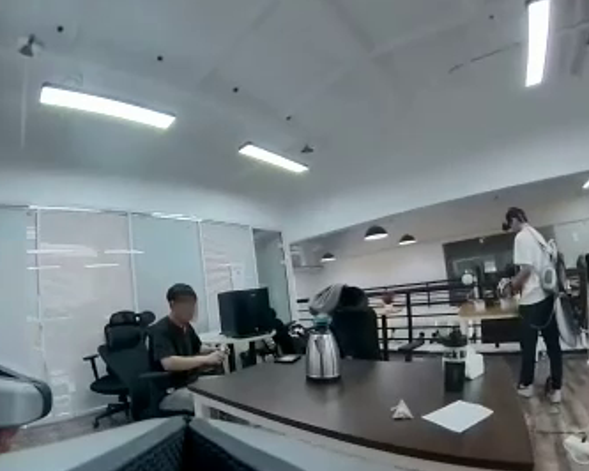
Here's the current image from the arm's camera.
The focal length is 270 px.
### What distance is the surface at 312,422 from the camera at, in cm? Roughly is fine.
70 cm

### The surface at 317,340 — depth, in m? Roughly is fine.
1.12 m

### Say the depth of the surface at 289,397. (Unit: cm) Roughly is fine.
91 cm

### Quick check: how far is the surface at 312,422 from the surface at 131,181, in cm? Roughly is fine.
341 cm

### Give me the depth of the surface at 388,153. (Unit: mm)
4555 mm

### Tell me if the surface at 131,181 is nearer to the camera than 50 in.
nope

